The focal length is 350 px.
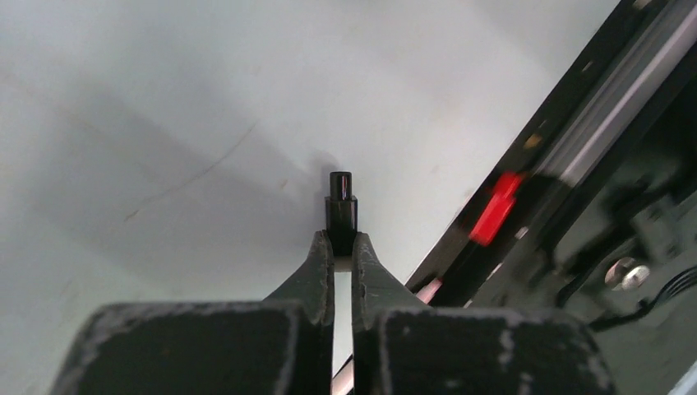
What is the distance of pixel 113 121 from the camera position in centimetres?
13.8

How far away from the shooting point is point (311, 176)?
149mm

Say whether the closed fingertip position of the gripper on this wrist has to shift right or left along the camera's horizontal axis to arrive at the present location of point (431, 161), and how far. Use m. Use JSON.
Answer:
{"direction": "right", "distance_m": 0.037}

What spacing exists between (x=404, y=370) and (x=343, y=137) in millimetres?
123

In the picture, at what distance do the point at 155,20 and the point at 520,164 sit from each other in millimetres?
169

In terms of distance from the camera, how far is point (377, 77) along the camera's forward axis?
14.4cm

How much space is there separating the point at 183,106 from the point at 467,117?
0.382ft

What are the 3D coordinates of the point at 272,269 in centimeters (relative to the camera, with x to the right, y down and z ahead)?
(-3.4, 3.1, 15.4)

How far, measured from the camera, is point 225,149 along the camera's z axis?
144mm

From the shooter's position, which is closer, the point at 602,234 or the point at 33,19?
the point at 33,19

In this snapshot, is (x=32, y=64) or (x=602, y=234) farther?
(x=602, y=234)

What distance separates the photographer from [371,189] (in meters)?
0.152

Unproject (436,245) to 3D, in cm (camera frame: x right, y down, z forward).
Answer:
(4.1, 2.3, 17.0)

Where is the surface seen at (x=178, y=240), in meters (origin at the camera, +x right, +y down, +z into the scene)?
(-0.073, 0.018, 0.148)

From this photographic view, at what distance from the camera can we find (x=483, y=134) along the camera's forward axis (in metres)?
0.152

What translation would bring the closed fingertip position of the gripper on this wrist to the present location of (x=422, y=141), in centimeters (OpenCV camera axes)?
(3.3, -4.2, 0.1)

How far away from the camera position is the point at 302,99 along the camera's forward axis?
0.143 m

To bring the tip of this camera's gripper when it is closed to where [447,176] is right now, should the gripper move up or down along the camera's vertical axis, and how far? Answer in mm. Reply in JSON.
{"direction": "up", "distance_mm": 27}

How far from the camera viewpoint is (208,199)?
0.147m

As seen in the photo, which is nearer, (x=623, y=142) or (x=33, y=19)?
(x=33, y=19)

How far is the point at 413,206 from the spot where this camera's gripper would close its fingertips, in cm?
3.3

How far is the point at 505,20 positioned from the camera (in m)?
0.145

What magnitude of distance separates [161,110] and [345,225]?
0.282 ft

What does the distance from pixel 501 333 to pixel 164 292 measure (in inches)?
6.07

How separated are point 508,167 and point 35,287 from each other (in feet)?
0.704
